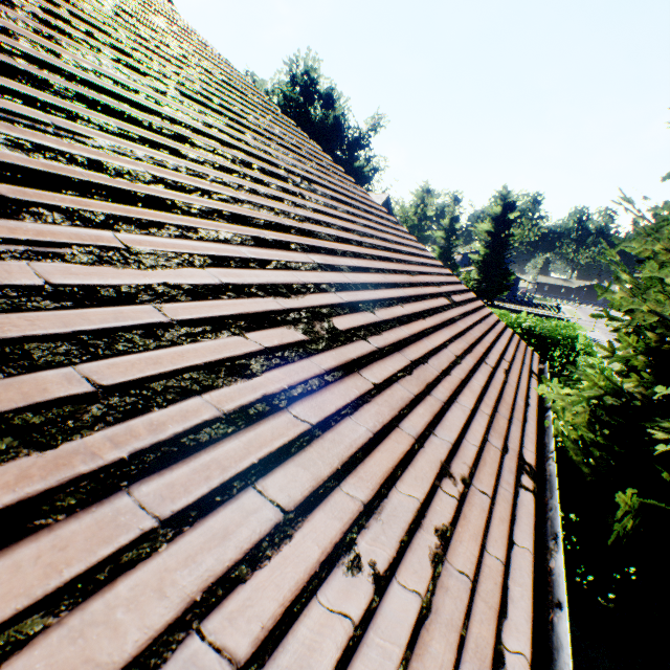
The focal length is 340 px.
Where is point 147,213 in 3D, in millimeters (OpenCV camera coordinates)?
(-890, -577, 1586)

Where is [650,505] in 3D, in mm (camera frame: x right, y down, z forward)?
(3791, 2043, 4023)

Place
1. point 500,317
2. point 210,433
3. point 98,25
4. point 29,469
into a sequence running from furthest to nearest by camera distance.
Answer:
point 500,317 > point 98,25 > point 210,433 > point 29,469

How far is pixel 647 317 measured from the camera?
416cm

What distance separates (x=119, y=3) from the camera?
3.12m

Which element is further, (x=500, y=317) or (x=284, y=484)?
(x=500, y=317)

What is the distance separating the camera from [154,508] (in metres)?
0.89

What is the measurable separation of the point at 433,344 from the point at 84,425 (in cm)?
280

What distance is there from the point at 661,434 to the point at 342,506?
4880 mm

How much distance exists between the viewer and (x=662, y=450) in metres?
4.07

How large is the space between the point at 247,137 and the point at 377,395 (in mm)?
2801

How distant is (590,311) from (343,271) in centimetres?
9147

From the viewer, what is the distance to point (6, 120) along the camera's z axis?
1.36 m

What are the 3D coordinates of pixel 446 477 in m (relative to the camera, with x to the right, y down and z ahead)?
(0.64, 0.82, 1.92)

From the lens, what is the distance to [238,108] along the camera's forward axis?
361cm

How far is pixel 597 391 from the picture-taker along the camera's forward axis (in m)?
4.72

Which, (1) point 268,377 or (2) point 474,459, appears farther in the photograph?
(2) point 474,459

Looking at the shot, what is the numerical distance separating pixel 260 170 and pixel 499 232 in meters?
49.1

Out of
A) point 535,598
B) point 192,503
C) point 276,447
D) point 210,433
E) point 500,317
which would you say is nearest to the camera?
point 192,503

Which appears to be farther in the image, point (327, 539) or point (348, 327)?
point (348, 327)

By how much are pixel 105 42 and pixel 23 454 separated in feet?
9.93

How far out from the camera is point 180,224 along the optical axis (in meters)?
1.70

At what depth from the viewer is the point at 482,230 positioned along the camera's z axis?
4472 centimetres
